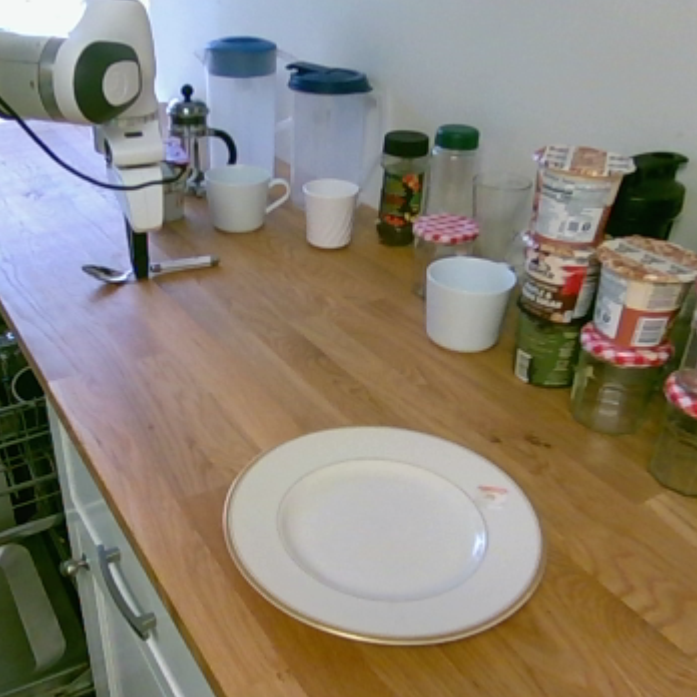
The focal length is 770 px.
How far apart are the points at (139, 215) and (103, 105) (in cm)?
13.8
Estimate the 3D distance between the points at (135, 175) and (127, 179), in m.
0.011
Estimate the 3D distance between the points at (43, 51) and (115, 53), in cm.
7.6
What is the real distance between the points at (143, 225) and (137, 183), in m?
0.050
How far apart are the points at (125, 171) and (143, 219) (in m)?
0.059
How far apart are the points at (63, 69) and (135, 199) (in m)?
0.165
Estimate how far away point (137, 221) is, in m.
0.931
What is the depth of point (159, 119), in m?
0.950
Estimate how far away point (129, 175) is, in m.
0.911
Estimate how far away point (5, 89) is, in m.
0.850
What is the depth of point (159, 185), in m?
0.921
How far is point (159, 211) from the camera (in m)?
0.933
